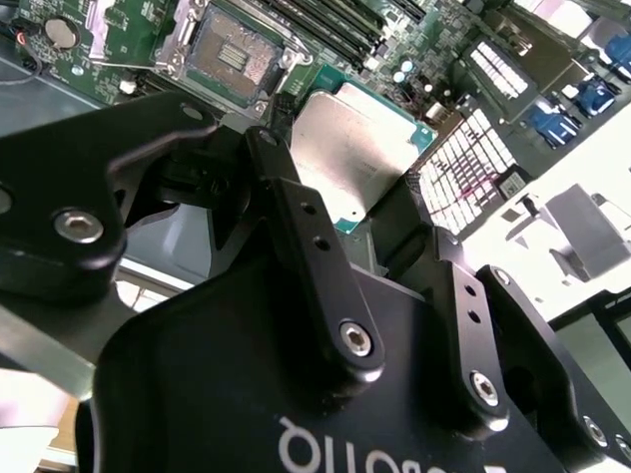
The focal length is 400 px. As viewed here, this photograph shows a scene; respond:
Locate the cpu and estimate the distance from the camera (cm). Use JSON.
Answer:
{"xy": [354, 148], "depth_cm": 14.6}

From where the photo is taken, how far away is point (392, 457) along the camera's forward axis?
0.212 ft

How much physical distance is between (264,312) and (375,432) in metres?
0.028

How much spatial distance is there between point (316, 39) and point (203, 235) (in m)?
0.161

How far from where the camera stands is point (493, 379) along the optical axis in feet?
0.264

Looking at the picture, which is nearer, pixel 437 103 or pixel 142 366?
pixel 142 366

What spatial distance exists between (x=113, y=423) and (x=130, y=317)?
20 millimetres

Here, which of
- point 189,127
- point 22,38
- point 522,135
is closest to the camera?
point 189,127

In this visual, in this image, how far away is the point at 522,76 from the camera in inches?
8.64

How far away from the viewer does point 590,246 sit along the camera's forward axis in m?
0.289

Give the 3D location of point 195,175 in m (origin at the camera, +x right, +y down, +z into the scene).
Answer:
(-0.033, -0.017, 0.109)

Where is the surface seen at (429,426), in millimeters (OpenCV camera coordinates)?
(21, 35, 73)

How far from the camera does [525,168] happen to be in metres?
0.216

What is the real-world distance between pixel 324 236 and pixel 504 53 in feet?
0.731

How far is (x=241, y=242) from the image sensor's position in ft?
0.339

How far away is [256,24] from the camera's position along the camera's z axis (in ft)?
0.912

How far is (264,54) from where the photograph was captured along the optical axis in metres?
0.291
